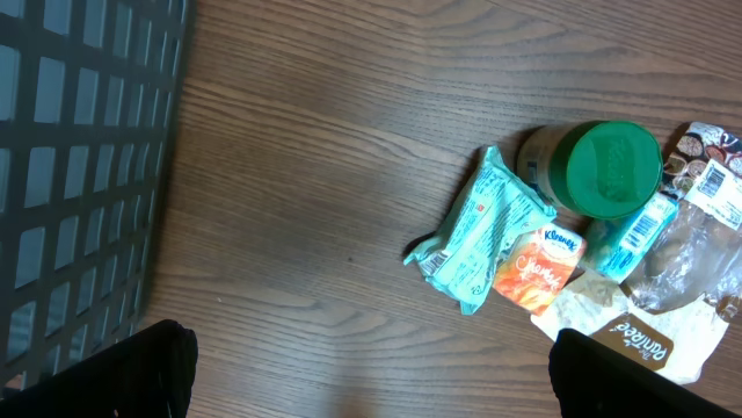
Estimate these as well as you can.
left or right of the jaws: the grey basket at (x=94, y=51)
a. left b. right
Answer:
a
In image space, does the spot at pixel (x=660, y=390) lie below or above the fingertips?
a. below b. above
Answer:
a
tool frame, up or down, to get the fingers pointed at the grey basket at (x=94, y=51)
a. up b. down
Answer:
a
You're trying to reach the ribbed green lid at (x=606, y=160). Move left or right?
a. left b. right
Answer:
b
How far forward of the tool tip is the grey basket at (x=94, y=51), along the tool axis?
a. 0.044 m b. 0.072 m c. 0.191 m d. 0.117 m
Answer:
d
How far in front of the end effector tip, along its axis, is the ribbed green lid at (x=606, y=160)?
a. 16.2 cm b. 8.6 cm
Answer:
a
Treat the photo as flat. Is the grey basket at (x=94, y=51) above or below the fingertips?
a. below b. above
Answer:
b
